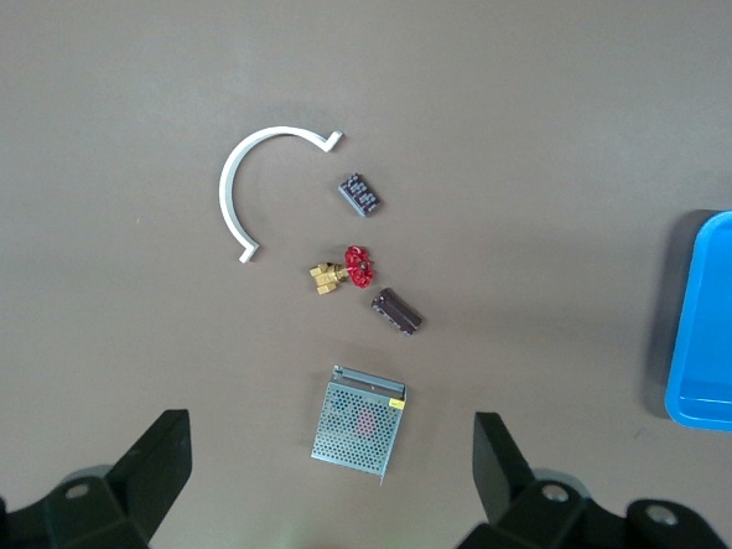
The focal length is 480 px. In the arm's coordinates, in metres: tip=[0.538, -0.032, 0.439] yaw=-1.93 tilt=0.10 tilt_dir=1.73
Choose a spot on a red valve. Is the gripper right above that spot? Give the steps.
Red valve: pixel (356, 257)
Spot straight below the gripper: (384, 256)
Gap right in the picture ≈ -0.032 m
Gap up in the picture ≈ 0.006 m
Picture right, in the arm's axes = (cos(yaw), sin(yaw)) = (cos(-1.93), sin(-1.93)) = (-0.352, -0.936)
Picture up, in the arm's axes = (-sin(yaw), cos(yaw)) = (0.936, -0.352)
Move = gap right × picture right + gap up × picture up = -0.032 × (-0.352, -0.936) + 0.006 × (0.936, -0.352) = (0.017, 0.028) m
Goal = tip + move = (0.538, -0.032) + (0.017, 0.028) = (0.555, -0.004) m
Distance to move = √(0.017² + 0.028²) = 0.033 m
Lined up (within 0.02 m)? 0.033 ≥ 0.02, so no
